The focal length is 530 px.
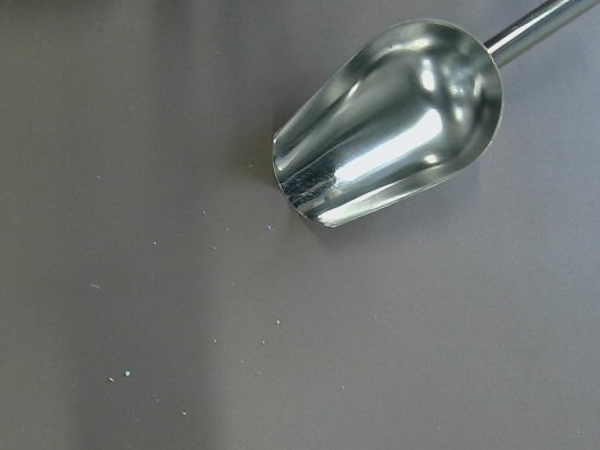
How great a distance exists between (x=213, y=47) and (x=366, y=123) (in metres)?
0.117

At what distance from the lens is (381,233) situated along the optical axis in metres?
0.353

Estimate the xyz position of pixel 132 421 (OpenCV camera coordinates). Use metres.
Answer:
(-0.109, 0.128, 0.342)

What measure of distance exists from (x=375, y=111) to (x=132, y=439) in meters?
0.261

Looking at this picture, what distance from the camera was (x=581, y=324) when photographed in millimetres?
354

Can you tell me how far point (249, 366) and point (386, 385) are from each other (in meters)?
0.093

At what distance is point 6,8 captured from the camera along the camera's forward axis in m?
0.351

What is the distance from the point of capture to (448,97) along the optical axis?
326 millimetres

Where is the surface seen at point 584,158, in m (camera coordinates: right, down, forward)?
(0.197, -0.046, 0.359)

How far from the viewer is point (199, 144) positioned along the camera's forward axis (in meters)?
0.351

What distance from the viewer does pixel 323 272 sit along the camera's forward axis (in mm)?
350

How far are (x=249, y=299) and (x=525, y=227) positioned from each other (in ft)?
0.636

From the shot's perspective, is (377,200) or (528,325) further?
(528,325)

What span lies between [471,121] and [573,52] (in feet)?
0.350

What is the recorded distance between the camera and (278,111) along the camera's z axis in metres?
0.354

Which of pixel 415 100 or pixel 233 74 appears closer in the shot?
pixel 415 100

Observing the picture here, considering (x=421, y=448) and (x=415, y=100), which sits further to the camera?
(x=421, y=448)

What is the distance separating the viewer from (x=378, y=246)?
35.3 cm

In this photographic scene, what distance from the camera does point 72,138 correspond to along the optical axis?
1.145 ft

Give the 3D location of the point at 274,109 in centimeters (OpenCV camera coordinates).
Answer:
(-1.7, -7.7, 35.4)

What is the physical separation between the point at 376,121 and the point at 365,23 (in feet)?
0.260
